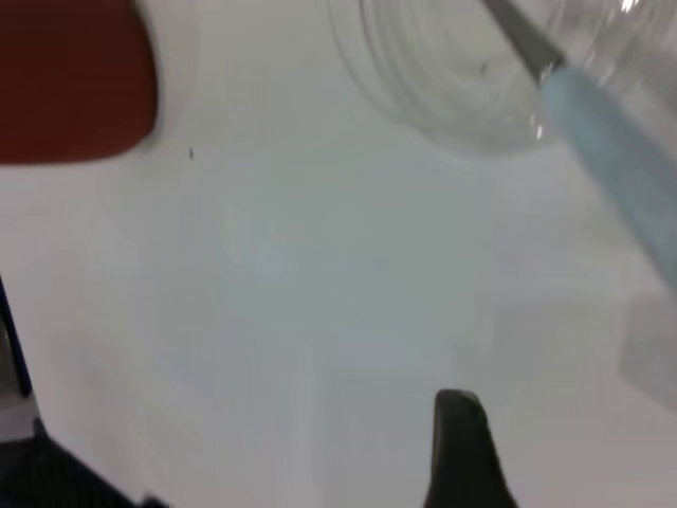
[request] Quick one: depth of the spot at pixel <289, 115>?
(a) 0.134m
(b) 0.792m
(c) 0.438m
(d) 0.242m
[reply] d
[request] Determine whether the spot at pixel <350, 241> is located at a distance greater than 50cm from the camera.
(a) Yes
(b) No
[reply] b
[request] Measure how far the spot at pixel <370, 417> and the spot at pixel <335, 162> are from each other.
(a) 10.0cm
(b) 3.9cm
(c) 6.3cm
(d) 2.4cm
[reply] a
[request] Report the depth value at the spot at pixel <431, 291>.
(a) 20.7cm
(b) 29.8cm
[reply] a
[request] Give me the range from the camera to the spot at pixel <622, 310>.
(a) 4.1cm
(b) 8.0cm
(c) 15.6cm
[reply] c
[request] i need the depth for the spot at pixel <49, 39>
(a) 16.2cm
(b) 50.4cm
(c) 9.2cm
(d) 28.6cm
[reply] d
